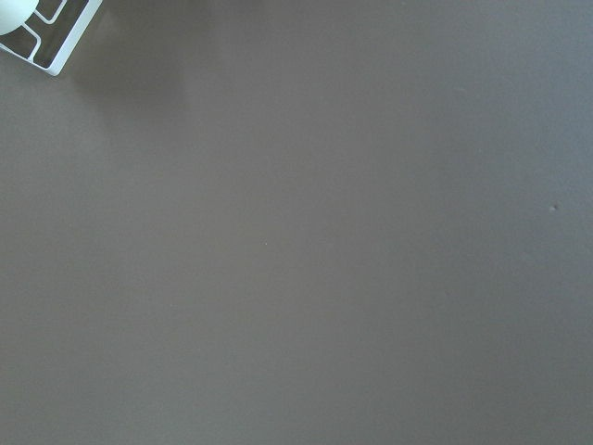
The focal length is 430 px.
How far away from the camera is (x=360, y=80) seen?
411 millimetres

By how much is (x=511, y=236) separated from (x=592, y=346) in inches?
4.48

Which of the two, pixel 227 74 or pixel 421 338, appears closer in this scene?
pixel 421 338

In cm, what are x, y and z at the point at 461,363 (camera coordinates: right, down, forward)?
(14.4, 12.1, 37.6)

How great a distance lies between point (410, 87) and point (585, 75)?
15.9 centimetres

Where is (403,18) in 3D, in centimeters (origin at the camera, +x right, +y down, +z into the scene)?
(10.3, -19.9, 41.5)

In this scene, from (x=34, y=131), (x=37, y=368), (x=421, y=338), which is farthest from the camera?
(x=34, y=131)

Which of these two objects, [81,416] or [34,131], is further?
[34,131]

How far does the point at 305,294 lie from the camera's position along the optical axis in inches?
15.49

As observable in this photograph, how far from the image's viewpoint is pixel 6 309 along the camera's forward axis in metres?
0.415

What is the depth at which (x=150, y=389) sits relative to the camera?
395 mm

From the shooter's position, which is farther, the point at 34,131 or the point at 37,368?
the point at 34,131

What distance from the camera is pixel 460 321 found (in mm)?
380

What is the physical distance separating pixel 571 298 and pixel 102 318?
0.424 meters

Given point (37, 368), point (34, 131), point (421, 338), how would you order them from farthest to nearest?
point (34, 131) → point (37, 368) → point (421, 338)

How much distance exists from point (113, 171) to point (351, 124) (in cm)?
23.5

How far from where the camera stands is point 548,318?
374mm

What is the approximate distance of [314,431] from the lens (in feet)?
1.245

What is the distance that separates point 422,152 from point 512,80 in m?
0.108

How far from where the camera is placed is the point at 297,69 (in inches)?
16.44

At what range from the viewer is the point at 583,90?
39.4 cm

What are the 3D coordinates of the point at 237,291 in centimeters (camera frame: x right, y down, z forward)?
(-5.5, 6.2, 39.9)

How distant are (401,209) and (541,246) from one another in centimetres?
12.6
